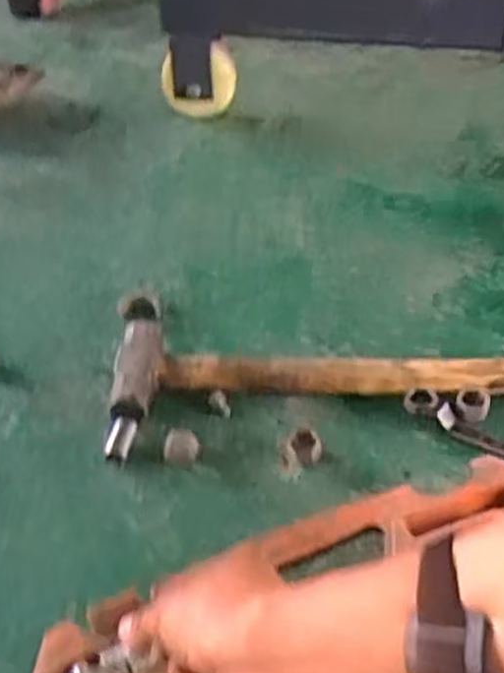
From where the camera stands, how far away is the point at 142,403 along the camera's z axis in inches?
26.10

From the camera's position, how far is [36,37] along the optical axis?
1.334m

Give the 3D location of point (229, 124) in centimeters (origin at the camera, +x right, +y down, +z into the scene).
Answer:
(-3.0, -28.3, 106.9)

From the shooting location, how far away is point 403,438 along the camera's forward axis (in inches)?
25.55

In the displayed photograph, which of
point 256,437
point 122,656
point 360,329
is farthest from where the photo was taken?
point 360,329

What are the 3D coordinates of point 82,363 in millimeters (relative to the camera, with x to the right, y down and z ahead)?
(-161, 26, 734)

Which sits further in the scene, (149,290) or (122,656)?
(149,290)

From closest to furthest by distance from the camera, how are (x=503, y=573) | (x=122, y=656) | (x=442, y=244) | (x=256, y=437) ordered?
(x=503, y=573)
(x=122, y=656)
(x=256, y=437)
(x=442, y=244)

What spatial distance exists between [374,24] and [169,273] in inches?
15.11

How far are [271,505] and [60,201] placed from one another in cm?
51.8

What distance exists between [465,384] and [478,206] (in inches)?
12.76

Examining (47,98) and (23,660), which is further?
(47,98)

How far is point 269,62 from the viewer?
3.921 feet

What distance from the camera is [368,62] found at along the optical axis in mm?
1160

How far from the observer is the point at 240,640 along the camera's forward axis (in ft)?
1.216

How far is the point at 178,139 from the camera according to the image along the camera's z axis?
102.6 centimetres

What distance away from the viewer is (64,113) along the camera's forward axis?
3.714 feet

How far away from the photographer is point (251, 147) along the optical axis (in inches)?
40.56

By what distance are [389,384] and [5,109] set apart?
65.1cm

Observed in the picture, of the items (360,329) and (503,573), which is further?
(360,329)

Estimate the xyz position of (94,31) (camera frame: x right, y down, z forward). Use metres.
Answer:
(-0.259, -0.495, 1.310)

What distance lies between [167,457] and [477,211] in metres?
0.491

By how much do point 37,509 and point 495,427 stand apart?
15.16 inches
